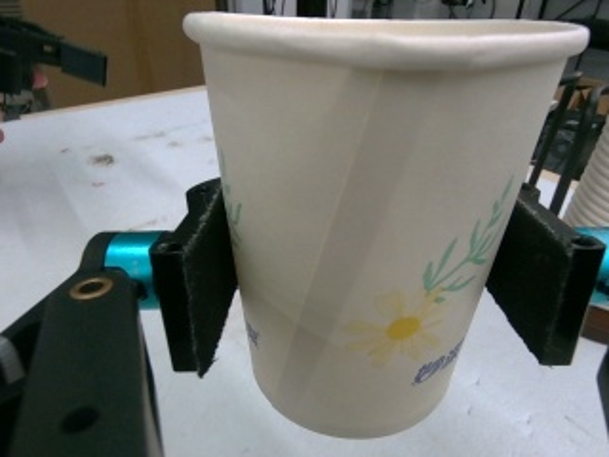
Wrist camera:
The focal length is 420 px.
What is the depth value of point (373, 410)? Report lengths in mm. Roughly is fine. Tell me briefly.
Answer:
83 millimetres.
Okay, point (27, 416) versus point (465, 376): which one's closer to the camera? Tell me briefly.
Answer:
Point (27, 416) is in front.
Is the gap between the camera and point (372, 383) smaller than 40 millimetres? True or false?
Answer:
False.
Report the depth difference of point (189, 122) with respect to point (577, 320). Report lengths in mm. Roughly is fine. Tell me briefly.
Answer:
It's 455 millimetres farther away.
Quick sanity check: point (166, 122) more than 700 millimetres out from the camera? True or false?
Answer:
False.
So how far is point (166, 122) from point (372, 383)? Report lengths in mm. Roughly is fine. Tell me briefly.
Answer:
That's roughly 508 millimetres.
